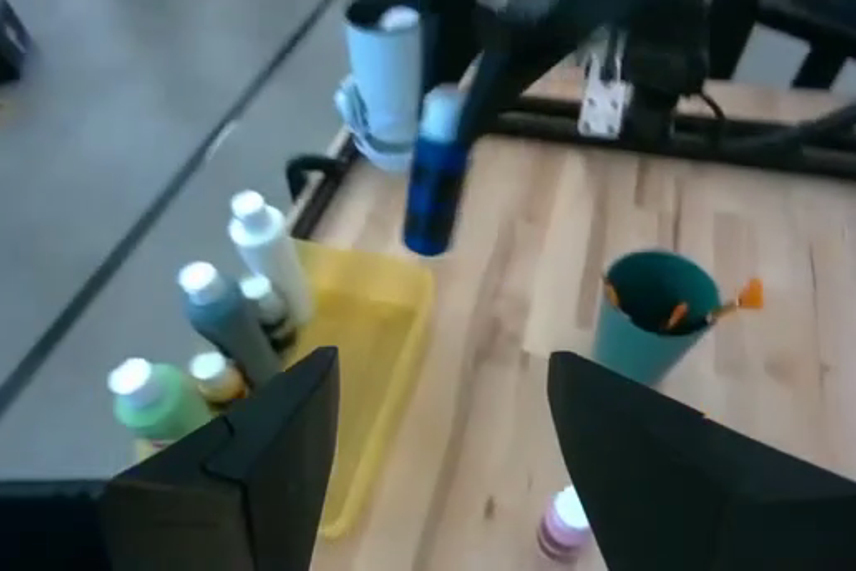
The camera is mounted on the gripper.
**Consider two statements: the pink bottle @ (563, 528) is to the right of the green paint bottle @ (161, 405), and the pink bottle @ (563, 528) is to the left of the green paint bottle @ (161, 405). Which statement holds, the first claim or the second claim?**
the first claim

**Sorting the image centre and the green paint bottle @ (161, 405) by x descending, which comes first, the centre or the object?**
the centre

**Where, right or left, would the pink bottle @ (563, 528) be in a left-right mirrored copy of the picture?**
left

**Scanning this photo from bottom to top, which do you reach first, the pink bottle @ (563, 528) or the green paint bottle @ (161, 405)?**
the pink bottle

